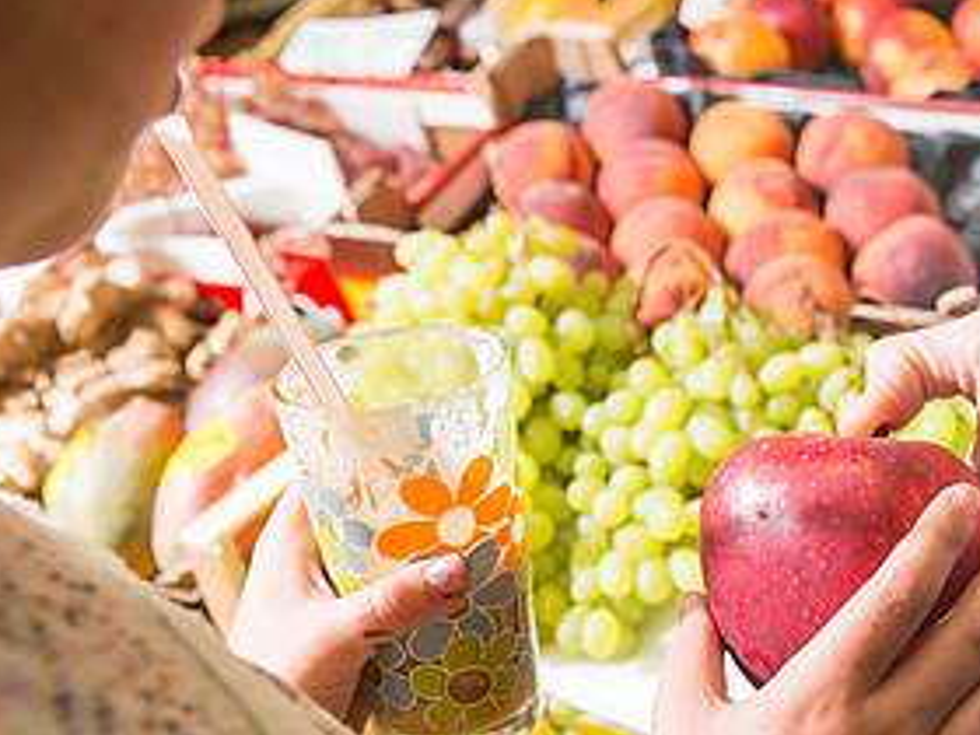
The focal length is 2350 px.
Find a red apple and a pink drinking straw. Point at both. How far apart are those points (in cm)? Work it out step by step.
Red apple: pixel (817, 533), depth ≈ 75.8 cm
Pink drinking straw: pixel (253, 267), depth ≈ 71.6 cm
Offset in the image plane ≈ 19.0 cm
Depth offset = 75.8 − 71.6 = 4.2 cm
Total distance = √(offset in the image plane² + depth offset²) = √(19.0² + 4.2²) = 19.5 cm
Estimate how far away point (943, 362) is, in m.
0.830
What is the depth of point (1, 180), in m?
0.482
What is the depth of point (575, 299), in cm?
109.2
